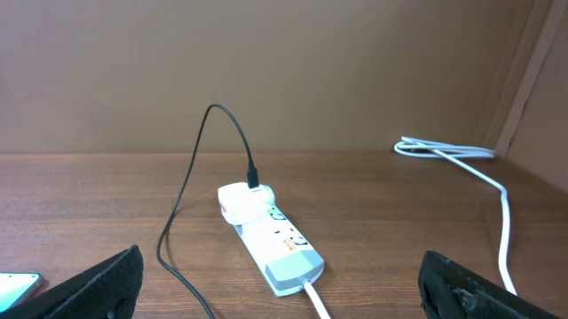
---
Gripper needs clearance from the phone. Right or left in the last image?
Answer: right
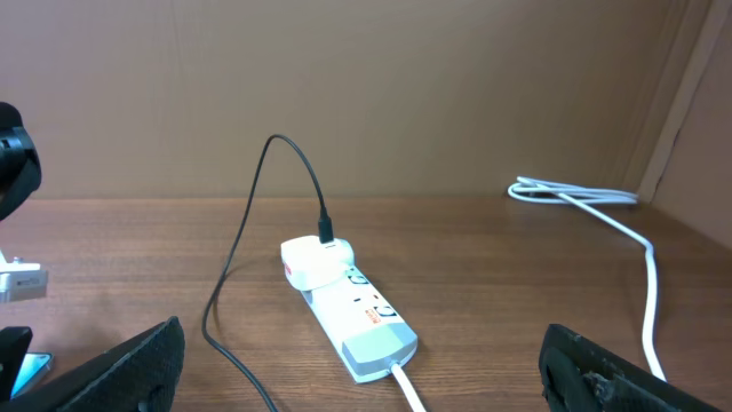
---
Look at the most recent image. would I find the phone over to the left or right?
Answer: left
